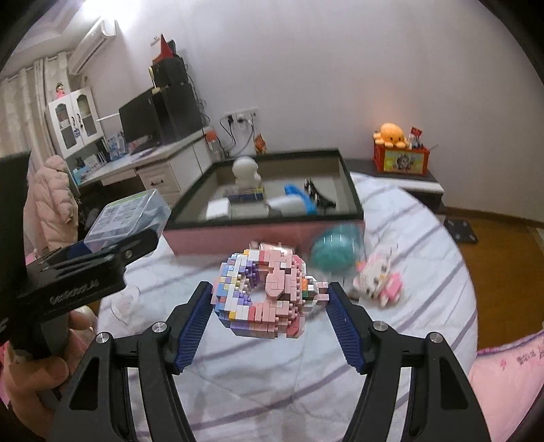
**Question:** Which one would leave more free room on a small plate if set down on it, the orange plush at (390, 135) or the pastel brick-built donut?
**Answer:** the pastel brick-built donut

**Question:** Suppose a toss meant for the orange plush hit the pastel brick-built donut instead. Did it go wide to the right or left of the target, as seen by the camera?
**Answer:** left

**Question:** Suppose the pastel brick-built donut and the orange plush trade spots. Would the pastel brick-built donut then be the one farther left in the image?
**Answer:** no

**Question:** If a slot were cut just big enough for the orange plush to pass through lying flat, could the pastel brick-built donut also pass through it?
**Answer:** yes

